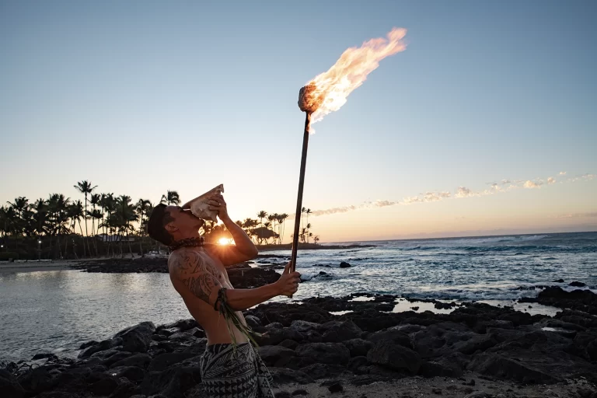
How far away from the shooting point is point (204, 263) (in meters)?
2.92

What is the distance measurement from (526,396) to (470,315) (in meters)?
6.84

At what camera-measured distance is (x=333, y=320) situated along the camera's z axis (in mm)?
12828

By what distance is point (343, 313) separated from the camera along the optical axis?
16.1 metres

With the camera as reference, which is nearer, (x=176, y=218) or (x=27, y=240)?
(x=176, y=218)

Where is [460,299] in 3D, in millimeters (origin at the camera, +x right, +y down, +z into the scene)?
(7306, 4538, 18797)

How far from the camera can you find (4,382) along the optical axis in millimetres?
6910

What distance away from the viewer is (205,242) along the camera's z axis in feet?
11.0

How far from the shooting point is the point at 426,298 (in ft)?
64.6

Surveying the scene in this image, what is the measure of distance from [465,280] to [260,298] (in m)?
25.8

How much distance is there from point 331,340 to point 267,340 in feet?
5.10

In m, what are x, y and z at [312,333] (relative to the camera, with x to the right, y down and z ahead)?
(0.37, 3.46, 10.76)

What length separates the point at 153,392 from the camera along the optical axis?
280 inches

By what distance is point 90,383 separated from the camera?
748cm

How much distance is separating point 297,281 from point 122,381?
6.58 metres

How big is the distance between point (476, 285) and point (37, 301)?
22.9 meters

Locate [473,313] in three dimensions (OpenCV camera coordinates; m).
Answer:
(6.05, 3.96, 14.39)

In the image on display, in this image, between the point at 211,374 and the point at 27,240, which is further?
the point at 27,240

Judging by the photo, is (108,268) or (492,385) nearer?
(492,385)

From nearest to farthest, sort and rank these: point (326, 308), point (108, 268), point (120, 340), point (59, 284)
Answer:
point (120, 340)
point (326, 308)
point (59, 284)
point (108, 268)

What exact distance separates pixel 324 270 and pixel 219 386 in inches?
1514

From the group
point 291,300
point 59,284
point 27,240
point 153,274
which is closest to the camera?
point 291,300

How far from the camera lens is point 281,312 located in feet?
48.6
